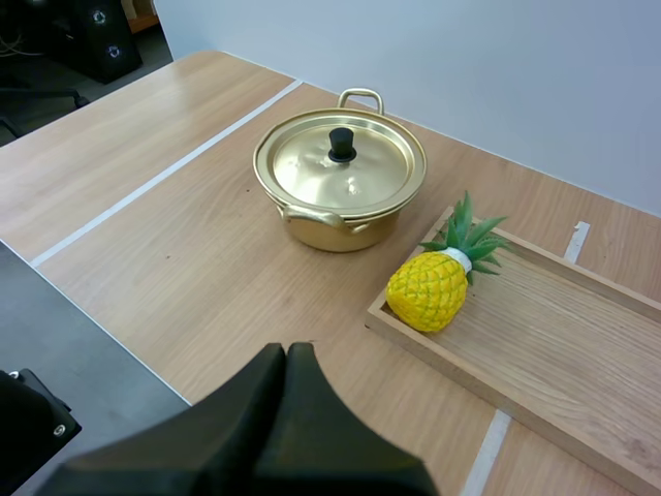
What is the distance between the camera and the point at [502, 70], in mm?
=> About 447 millimetres from the camera.
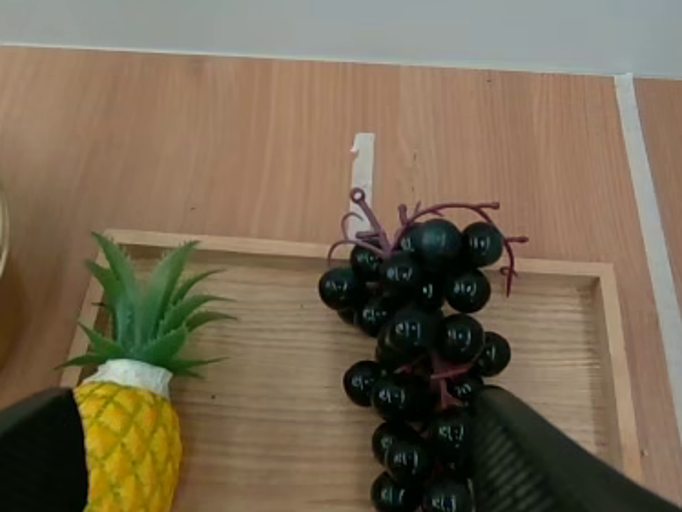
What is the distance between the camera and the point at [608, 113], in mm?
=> About 427 millimetres from the camera.
